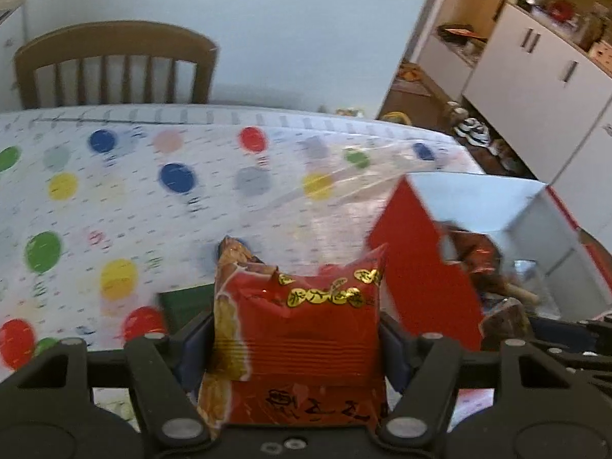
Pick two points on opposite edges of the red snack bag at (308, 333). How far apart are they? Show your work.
True span: about 5.3 cm
Edge pixels: (215, 333), (377, 333)
Span in the image = 377 - 215 = 162 px
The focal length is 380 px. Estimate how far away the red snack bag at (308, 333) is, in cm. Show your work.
Distance from the camera = focal length * true span / span in the image = 380 * 5.3 / 162 = 12.4 cm
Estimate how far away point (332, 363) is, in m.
0.115
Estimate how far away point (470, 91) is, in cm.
231.0
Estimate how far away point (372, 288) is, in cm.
13.0
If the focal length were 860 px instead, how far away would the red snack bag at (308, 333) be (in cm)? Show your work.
Distance from the camera = focal length * true span / span in the image = 860 * 5.3 / 162 = 28.1 cm
